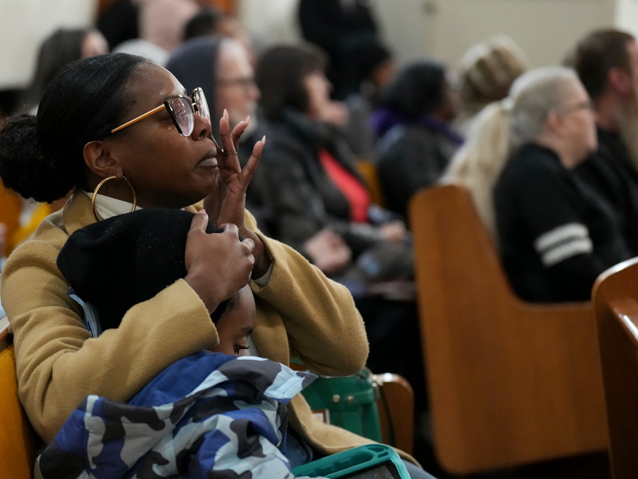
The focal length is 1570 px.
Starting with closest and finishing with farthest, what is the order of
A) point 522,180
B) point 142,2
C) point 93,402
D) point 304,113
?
1. point 93,402
2. point 522,180
3. point 304,113
4. point 142,2

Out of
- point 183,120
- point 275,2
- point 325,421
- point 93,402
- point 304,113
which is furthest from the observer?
point 275,2

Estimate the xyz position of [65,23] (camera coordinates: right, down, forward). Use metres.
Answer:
(-1.70, -1.44, 10.53)

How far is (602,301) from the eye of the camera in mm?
2964

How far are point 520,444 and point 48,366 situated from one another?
3464mm

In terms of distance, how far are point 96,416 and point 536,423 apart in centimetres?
355

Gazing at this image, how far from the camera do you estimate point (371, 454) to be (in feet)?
8.18

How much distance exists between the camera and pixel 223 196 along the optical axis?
9.14 feet

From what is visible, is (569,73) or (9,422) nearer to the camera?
(9,422)

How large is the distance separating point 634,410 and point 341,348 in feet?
2.02

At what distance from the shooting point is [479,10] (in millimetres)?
12106

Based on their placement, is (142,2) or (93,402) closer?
(93,402)

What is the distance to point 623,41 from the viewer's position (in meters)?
6.09

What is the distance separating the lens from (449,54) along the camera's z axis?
12.7m

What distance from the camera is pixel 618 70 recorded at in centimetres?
607

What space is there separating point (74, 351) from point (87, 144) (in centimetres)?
44

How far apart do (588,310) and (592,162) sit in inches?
31.2

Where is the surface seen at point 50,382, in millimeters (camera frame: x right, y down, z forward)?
(-361, 193, 2118)

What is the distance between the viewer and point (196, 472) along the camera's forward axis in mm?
1960

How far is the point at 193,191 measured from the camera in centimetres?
259

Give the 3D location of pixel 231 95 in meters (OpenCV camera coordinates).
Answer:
(-0.31, -0.51, 5.61)

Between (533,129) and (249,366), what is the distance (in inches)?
142

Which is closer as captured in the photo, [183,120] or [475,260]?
[183,120]
